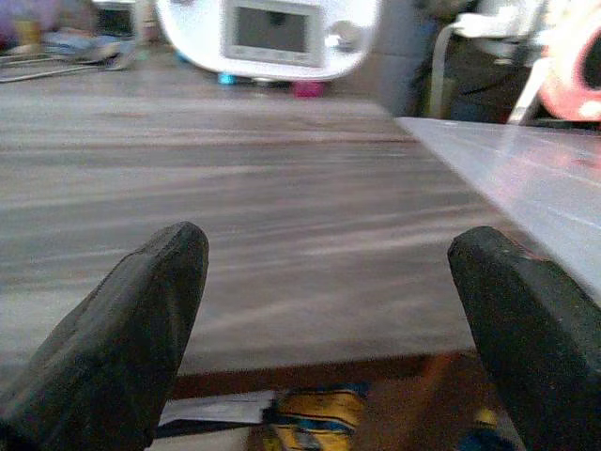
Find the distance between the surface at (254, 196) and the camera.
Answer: 23.3cm
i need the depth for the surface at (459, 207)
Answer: 24.9cm
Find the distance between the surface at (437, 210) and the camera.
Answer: 24.2cm
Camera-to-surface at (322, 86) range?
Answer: 48.4cm
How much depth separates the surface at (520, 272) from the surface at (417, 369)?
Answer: 8.4cm
